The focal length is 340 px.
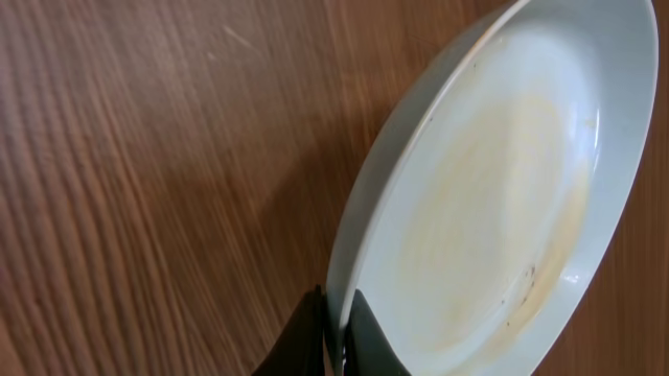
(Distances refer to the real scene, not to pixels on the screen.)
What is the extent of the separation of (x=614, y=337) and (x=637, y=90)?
14.90 inches

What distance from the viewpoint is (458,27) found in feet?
0.75

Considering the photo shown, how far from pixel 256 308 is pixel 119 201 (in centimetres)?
9.4

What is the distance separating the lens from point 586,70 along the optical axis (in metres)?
0.13

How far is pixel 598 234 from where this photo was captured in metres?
0.16

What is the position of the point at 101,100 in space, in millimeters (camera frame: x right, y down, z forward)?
(-109, -41, 156)

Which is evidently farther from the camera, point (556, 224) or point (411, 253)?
point (556, 224)

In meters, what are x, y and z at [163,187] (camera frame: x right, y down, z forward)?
(-0.087, -0.001, 0.171)

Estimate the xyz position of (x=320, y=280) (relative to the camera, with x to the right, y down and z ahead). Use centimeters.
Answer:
(-1.0, 5.7, 21.4)

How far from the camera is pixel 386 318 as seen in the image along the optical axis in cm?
11.7

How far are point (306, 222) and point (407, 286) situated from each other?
9.7 centimetres

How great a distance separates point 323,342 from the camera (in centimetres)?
8.0

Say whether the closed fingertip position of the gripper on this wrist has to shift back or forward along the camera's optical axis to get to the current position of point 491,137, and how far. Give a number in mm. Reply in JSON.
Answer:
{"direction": "forward", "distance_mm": 26}

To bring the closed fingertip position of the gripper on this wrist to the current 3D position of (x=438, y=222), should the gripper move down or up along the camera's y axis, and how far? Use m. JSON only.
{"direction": "up", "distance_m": 0.022}

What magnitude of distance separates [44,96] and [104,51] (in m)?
0.03

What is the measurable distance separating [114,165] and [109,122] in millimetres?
20

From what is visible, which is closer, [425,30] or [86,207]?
[86,207]

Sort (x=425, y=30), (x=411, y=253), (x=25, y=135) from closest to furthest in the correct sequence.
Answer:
(x=411, y=253) < (x=25, y=135) < (x=425, y=30)

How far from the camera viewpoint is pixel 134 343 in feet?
0.58

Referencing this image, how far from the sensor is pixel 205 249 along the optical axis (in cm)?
18.3

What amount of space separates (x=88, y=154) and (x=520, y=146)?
0.615 feet

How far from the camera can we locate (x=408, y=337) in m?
0.13

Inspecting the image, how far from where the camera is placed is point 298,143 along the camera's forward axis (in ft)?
0.64

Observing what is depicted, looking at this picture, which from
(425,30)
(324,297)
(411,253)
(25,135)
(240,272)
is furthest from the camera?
(425,30)

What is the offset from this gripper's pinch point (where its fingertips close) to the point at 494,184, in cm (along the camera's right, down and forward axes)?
(6.2, -3.6, 3.4)

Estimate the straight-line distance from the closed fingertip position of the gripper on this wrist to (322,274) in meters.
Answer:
0.12

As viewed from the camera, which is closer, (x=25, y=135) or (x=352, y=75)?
(x=25, y=135)
